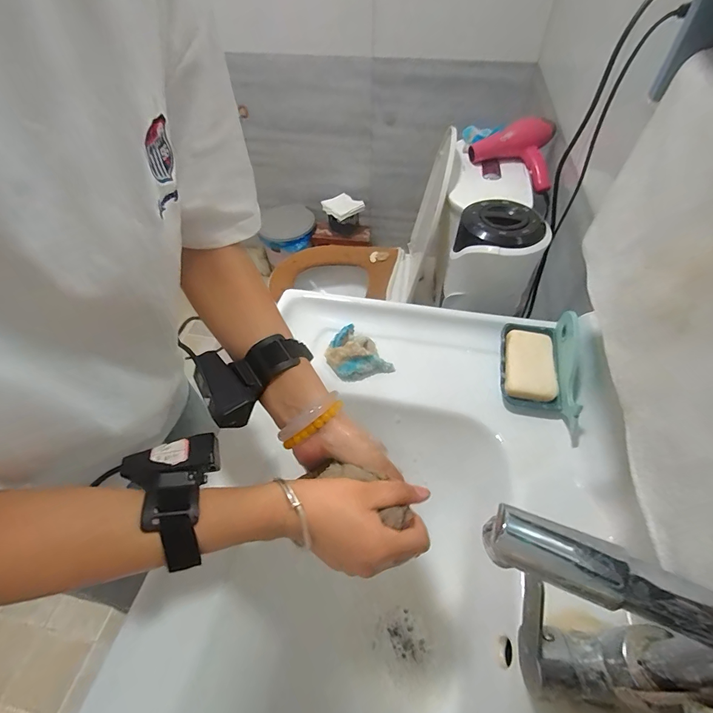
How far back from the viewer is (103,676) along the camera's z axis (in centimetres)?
32.0

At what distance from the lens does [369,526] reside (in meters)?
0.288

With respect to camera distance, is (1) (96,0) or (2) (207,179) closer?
(1) (96,0)

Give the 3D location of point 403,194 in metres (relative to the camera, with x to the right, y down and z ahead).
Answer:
(0.200, -0.691, 1.634)

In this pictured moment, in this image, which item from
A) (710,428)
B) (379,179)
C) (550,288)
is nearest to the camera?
(710,428)

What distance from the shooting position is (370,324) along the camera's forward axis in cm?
59.5

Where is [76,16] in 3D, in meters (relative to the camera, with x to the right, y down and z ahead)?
(-0.131, -0.159, 0.180)

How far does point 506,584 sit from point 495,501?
0.288ft

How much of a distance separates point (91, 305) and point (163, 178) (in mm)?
95

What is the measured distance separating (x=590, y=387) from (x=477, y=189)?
601 mm

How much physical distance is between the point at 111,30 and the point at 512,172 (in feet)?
2.919

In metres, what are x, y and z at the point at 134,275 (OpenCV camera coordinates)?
(-0.153, -0.056, 0.264)

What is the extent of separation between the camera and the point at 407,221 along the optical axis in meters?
1.671

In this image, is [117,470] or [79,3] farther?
[117,470]

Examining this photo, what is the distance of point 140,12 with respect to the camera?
0.651 ft

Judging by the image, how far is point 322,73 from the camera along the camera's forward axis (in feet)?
4.823

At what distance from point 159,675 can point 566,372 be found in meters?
0.530

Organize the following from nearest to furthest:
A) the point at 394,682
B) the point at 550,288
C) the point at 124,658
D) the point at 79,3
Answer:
the point at 79,3
the point at 124,658
the point at 394,682
the point at 550,288

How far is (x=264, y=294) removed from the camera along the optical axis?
36.6 centimetres

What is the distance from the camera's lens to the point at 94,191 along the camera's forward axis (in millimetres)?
218

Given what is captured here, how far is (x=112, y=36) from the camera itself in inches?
7.60

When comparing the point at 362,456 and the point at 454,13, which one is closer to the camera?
the point at 362,456

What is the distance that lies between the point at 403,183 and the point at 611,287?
143.0 centimetres
